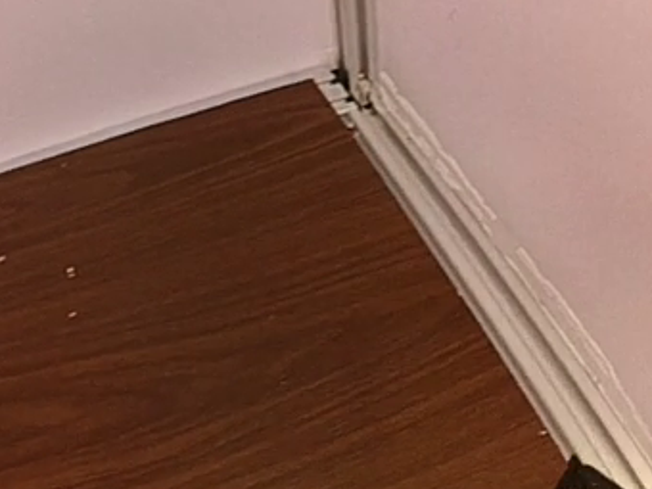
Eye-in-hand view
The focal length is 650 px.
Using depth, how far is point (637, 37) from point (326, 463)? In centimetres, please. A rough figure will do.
Around 24 centimeters.
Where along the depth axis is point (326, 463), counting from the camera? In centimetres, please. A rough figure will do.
Around 31 centimeters.
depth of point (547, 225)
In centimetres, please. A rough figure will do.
Around 36 centimeters.
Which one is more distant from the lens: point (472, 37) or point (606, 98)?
Point (472, 37).
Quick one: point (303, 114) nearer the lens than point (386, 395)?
No.
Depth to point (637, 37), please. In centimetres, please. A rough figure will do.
Around 25 centimeters.
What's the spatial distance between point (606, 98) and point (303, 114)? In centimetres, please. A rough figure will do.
Around 26 centimeters.
